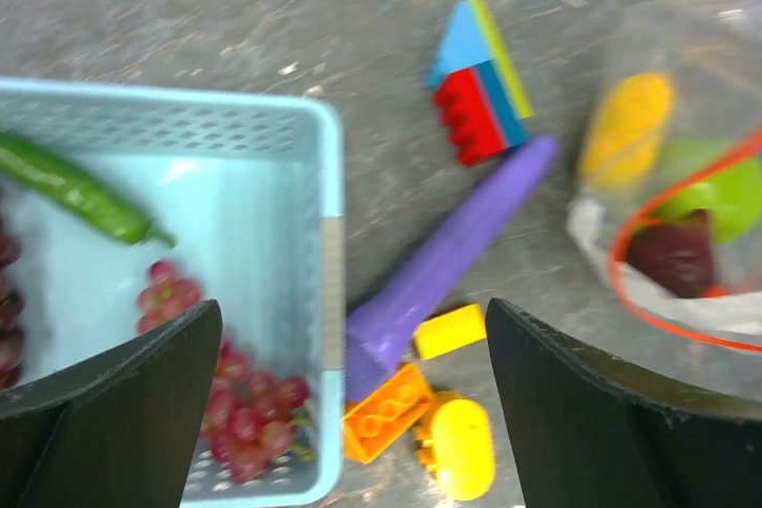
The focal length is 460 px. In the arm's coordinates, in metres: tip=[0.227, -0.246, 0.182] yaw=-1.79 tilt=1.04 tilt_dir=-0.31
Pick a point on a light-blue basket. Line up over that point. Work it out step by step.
Light-blue basket: pixel (327, 212)
Spot straight below the gripper: (327, 316)
Gap right in the image ≈ 0.000 m
Gap up in the image ≈ 0.055 m
Image right, in the arm's axes = (cos(yaw), sin(yaw)) = (cos(-1.79), sin(-1.79)) = (-0.217, -0.976)
Image up, in the arm's axes = (-sin(yaw), cos(yaw)) = (0.976, -0.217)
Move = gap right * image right + gap up * image up = 0.000 * (-0.217, -0.976) + 0.055 * (0.976, -0.217) = (0.054, -0.012) m
Target = tip + move = (0.227, -0.246) + (0.054, -0.012) = (0.281, -0.258) m
Length of the move = sqrt(0.054^2 + (-0.012)^2) = 0.055 m
Lined up before moving (within 0.02 m)? 0.055 >= 0.02, so no
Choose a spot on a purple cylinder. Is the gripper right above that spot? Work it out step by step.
Purple cylinder: pixel (454, 249)
Spot straight below the gripper: (327, 316)
Gap right in the image ≈ 0.089 m
Gap up in the image ≈ 0.045 m
Image right, in the arm's axes = (cos(yaw), sin(yaw)) = (cos(-1.79), sin(-1.79)) = (-0.217, -0.976)
Image up, in the arm's axes = (-sin(yaw), cos(yaw)) = (0.976, -0.217)
Move = gap right * image right + gap up * image up = 0.089 * (-0.217, -0.976) + 0.045 * (0.976, -0.217) = (0.025, -0.097) m
Target = tip + move = (0.227, -0.246) + (0.025, -0.097) = (0.252, -0.343) m
Length of the move = sqrt(0.025^2 + (-0.097)^2) = 0.100 m
Lined up (within 0.02 m)? 0.100 >= 0.02, so no
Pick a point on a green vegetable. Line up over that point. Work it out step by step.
Green vegetable: pixel (41, 175)
Spot straight below the gripper: (327, 316)
Gap right in the image ≈ -0.157 m
Gap up in the image ≈ 0.080 m
Image right, in the arm's axes = (cos(yaw), sin(yaw)) = (cos(-1.79), sin(-1.79)) = (-0.217, -0.976)
Image up, in the arm's axes = (-sin(yaw), cos(yaw)) = (0.976, -0.217)
Move = gap right * image right + gap up * image up = -0.157 * (-0.217, -0.976) + 0.080 * (0.976, -0.217) = (0.112, 0.136) m
Target = tip + move = (0.227, -0.246) + (0.112, 0.136) = (0.339, -0.110) m
Length of the move = sqrt(0.112^2 + 0.136^2) = 0.176 m
Lined up before moving (within 0.02 m)? 0.176 >= 0.02, so no
